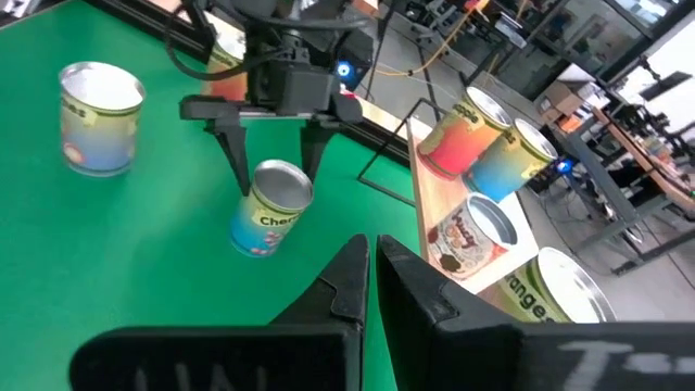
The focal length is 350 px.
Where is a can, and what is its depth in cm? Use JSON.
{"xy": [102, 91], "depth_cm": 33.4}
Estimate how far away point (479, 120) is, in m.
0.405
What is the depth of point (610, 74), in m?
4.416
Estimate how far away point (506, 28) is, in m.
4.369
